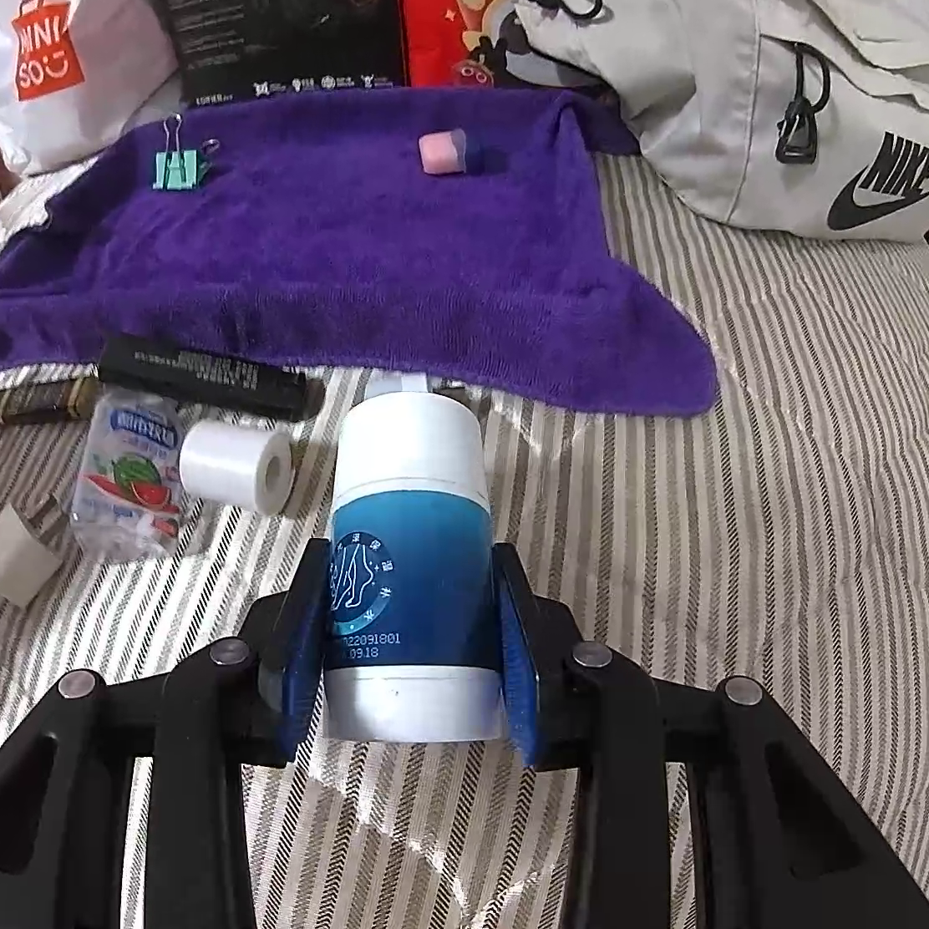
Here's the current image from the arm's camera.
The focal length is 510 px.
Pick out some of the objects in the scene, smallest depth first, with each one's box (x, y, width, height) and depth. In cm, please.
- clear plastic bottle: [70, 388, 121, 173]; 14.9 cm
- white cylindrical roll: [180, 421, 114, 94]; 15.5 cm
- black rectangular box: [98, 335, 211, 86]; 16.6 cm
- pink eraser: [419, 129, 47, 46]; 26.2 cm
- green binder clip: [152, 116, 59, 75]; 29.4 cm

